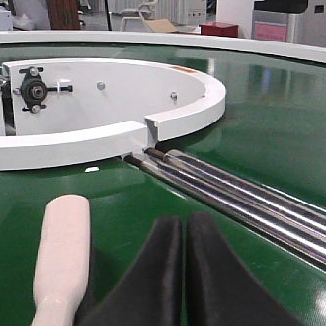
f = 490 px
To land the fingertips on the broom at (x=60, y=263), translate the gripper 8.1cm to the left, 13.7cm down and 18.1cm forward.
